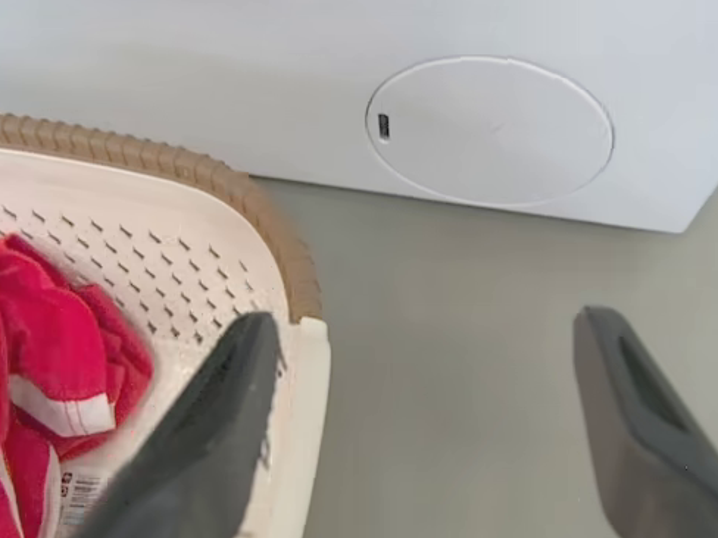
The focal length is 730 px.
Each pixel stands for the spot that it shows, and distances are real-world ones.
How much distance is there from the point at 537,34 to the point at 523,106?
0.146ft

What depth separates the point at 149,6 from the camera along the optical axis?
0.275 m

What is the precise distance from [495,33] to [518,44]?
0.42 inches

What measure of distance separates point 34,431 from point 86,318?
0.056 meters

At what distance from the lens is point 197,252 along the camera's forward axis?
0.945ft

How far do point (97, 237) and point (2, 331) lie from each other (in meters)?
0.055

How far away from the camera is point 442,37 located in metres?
0.259

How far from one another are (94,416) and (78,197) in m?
0.103

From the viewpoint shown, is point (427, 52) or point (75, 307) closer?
point (427, 52)

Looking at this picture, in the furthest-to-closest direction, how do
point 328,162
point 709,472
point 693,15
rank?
point 328,162 > point 693,15 > point 709,472

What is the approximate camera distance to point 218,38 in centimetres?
28.6

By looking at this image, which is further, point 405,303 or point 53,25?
point 405,303

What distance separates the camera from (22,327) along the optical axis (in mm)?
321

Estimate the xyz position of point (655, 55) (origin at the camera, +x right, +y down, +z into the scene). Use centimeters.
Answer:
(10.7, -7.6, 24.8)

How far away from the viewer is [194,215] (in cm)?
26.7

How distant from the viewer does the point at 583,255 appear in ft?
1.247

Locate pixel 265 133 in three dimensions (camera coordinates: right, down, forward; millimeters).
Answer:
(-43, -64, 344)

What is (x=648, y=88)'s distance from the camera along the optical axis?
0.265 meters

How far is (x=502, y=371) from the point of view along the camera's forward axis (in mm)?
362

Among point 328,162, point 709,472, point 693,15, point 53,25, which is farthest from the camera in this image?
point 328,162

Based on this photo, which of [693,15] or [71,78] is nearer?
[693,15]

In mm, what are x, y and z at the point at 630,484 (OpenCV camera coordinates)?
(31, 24, 82)

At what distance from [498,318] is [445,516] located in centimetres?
9.9
